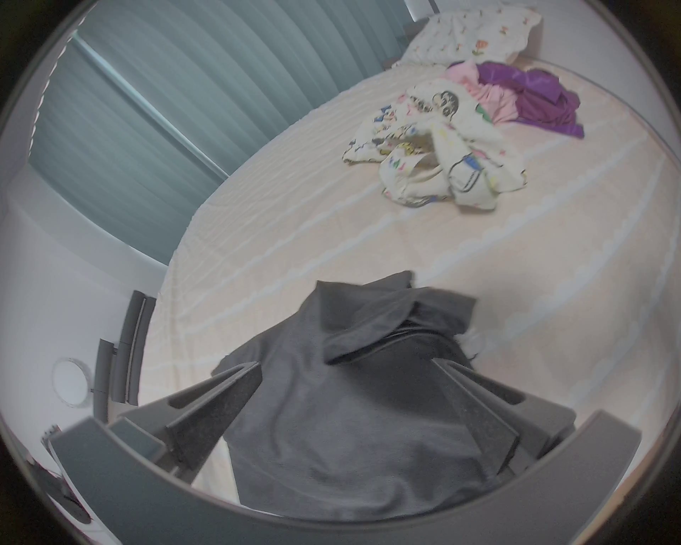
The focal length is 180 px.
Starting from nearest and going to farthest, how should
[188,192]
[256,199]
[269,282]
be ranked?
[269,282] → [256,199] → [188,192]

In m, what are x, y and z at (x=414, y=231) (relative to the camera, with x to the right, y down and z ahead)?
(0.079, -0.044, 0.185)

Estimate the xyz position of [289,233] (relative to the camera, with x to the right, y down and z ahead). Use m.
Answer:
(-0.083, -0.065, 0.294)

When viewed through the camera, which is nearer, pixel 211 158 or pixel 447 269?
pixel 447 269

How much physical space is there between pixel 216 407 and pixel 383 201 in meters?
0.247

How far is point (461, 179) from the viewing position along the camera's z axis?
120mm

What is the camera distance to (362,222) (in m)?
0.225

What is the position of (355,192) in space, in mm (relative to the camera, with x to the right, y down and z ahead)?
(22, -119, 260)

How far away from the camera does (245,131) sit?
101.6 cm

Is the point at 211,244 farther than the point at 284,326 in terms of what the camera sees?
Yes

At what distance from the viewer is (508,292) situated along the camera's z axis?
117mm

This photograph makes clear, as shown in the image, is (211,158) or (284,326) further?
(211,158)

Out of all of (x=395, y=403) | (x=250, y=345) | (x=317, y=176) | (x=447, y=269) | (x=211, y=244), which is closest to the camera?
(x=395, y=403)

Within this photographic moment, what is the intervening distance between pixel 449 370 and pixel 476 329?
0.234 ft

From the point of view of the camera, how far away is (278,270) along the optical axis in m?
0.267

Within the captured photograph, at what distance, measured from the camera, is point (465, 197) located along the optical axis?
128 mm

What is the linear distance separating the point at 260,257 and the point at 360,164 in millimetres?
239

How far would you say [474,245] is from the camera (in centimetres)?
14.6

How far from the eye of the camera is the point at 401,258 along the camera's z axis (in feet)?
0.588

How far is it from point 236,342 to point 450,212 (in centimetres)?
33.3

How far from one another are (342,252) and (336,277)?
0.109ft

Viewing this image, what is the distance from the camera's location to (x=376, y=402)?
0.379 ft

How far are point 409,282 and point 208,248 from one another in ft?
2.000
